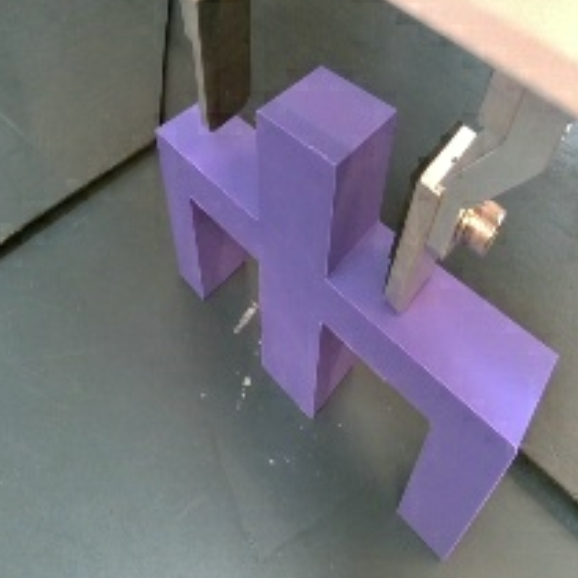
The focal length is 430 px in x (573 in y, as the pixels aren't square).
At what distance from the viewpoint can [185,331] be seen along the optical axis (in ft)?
0.694

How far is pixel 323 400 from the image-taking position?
190 millimetres

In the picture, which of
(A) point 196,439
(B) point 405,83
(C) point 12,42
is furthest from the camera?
(C) point 12,42

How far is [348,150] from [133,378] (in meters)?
0.133

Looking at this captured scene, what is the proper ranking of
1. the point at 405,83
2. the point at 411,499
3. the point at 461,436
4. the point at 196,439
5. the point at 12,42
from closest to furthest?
1. the point at 461,436
2. the point at 411,499
3. the point at 196,439
4. the point at 405,83
5. the point at 12,42

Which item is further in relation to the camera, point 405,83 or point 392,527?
point 405,83

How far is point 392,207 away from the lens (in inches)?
8.12

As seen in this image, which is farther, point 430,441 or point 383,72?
point 383,72

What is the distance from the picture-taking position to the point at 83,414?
187 millimetres

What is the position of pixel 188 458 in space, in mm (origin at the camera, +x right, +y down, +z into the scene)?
(-42, 53, 179)

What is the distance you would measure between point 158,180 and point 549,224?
0.213m

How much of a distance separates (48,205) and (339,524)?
0.204 metres

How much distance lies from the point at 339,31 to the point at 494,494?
17.9 centimetres

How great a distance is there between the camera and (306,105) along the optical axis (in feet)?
0.422

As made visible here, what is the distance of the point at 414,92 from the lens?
0.204 metres

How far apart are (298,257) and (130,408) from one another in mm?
98

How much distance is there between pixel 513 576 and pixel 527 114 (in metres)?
0.132

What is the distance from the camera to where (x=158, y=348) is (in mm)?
206

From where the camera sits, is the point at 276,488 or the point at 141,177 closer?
the point at 276,488

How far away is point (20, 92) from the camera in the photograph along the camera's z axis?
234 mm

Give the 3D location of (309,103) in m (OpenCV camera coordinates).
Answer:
(0.006, -0.042, 0.130)

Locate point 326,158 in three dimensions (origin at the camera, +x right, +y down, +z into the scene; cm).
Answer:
(1.0, -2.6, 11.6)

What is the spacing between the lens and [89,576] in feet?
0.510
